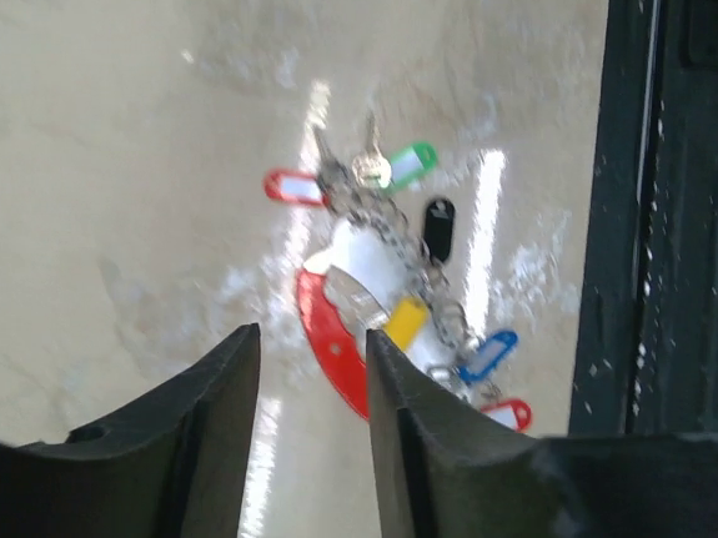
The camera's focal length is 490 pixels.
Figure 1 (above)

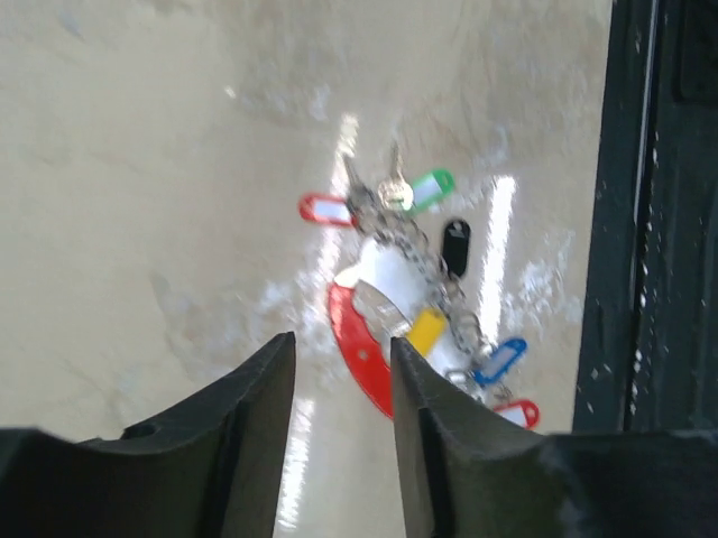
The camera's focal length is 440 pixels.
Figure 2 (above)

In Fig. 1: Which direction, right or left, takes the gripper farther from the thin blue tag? Left.
